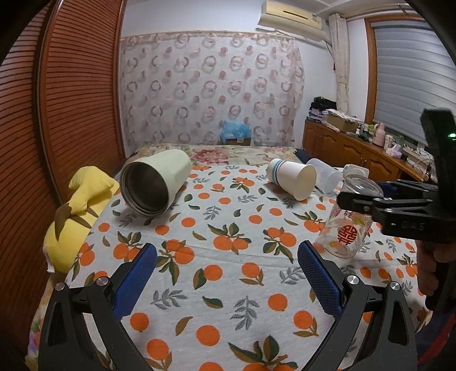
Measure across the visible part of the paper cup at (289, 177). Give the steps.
Real size ≈ 5.5 cm
Opposite edges: (282, 188), (300, 163)
Apparent size = √((300 − 282)² + (188 − 163)²) = 31 px
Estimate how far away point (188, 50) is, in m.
1.494
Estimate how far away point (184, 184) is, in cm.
35.1
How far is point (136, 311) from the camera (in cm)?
12.8
